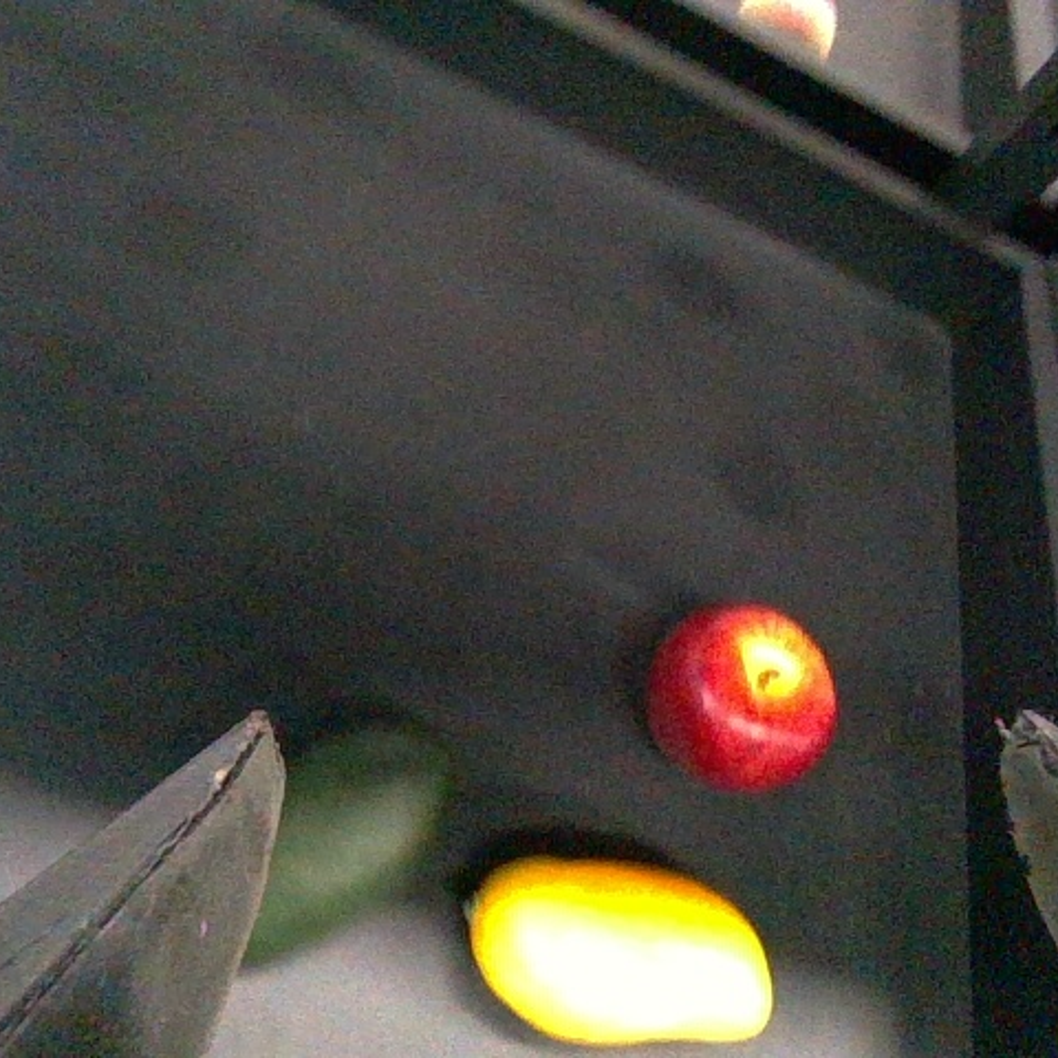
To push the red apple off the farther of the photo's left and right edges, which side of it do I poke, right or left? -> right
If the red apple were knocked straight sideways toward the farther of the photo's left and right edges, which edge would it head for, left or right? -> left
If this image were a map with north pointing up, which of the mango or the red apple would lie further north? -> the red apple
